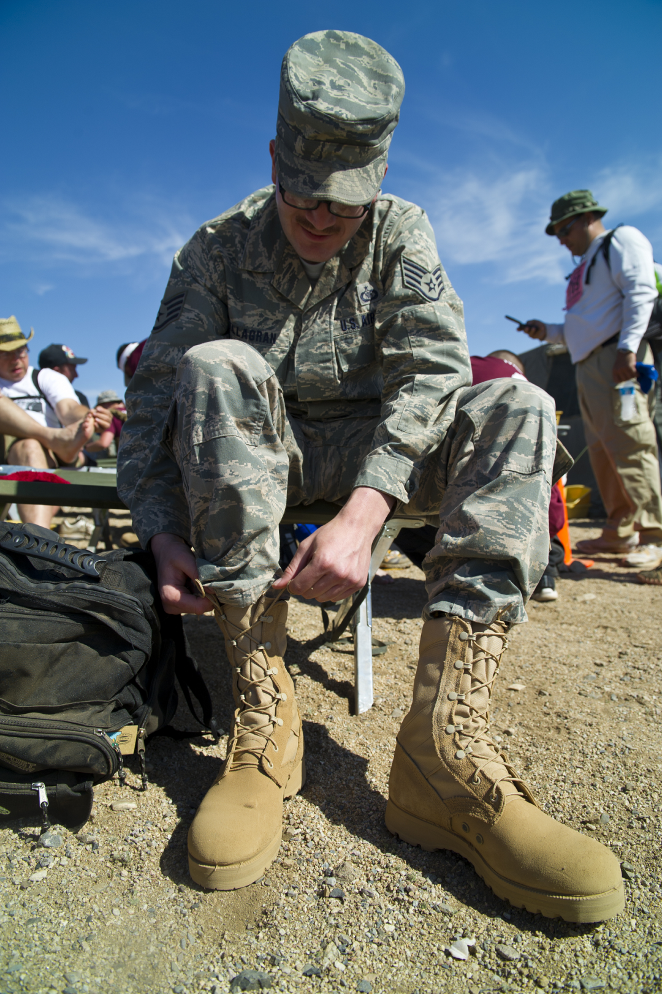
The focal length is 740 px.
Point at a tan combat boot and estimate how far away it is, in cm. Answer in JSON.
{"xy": [252, 754], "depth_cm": 83.9}
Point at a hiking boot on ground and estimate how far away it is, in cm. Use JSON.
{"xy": [487, 789], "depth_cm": 76.6}
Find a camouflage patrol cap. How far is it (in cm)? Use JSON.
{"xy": [337, 116], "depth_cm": 95.8}
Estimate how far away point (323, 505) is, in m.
1.144
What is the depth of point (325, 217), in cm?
99.9
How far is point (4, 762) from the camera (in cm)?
81.2
